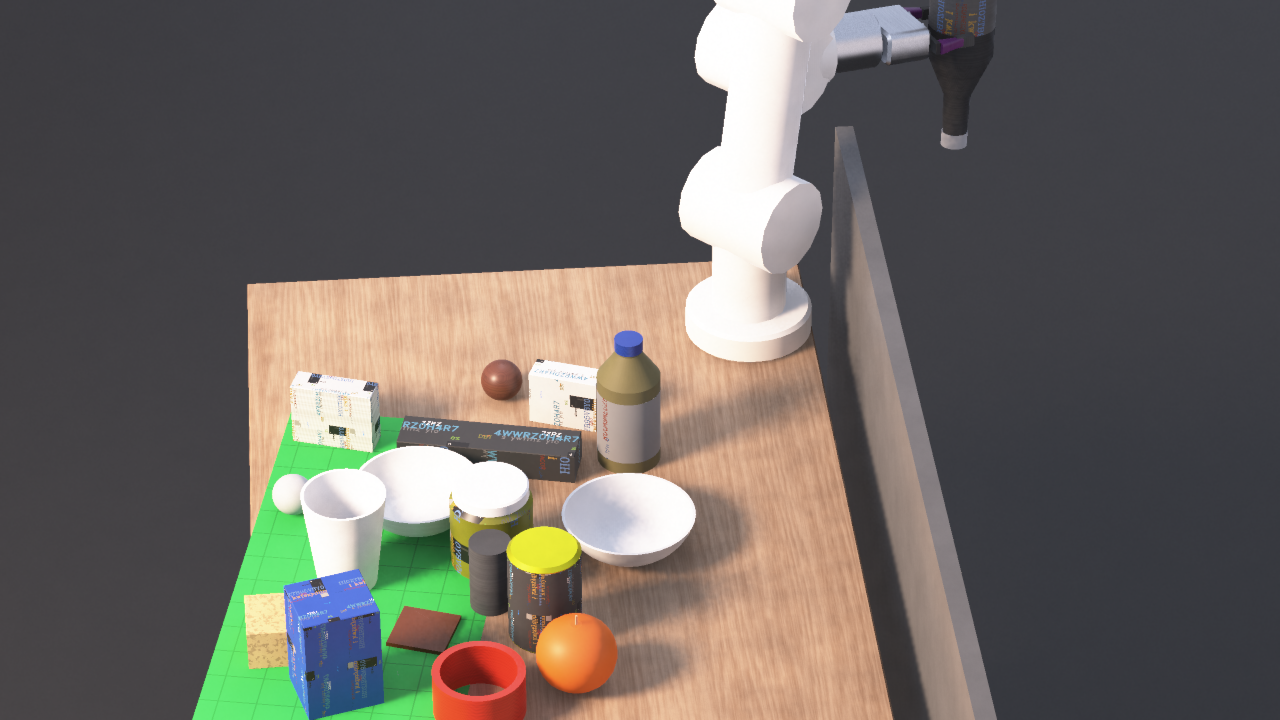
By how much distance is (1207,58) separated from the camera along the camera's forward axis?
6.40 meters

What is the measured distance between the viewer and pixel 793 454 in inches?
168.77

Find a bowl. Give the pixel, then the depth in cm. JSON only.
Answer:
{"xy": [628, 518], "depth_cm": 418.7}

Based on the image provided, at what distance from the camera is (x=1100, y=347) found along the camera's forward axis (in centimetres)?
575.2

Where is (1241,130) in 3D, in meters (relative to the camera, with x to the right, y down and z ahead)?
(0.928, -0.354, 6.223)

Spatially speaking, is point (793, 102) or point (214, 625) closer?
point (793, 102)

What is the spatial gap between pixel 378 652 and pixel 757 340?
2.264 ft

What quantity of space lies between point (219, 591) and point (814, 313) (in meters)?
1.03

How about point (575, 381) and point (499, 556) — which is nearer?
point (499, 556)

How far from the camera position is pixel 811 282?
5.88 meters

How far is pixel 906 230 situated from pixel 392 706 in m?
2.21

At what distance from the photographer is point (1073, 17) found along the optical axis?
6500 mm

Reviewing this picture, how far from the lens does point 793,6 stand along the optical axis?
4189 millimetres

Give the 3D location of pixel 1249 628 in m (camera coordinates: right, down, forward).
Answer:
(0.791, 0.349, 5.238)

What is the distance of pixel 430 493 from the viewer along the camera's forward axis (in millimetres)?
4223

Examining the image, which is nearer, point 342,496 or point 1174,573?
point 342,496

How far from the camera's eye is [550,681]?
3.94m

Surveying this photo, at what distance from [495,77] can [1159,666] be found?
169.7cm
